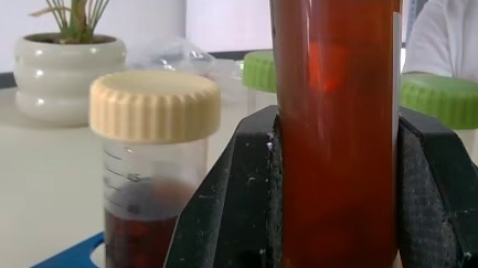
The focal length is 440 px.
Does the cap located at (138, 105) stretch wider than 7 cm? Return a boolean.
false
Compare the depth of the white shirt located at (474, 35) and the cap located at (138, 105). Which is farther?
white shirt
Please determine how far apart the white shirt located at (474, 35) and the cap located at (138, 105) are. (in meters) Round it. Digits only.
0.81
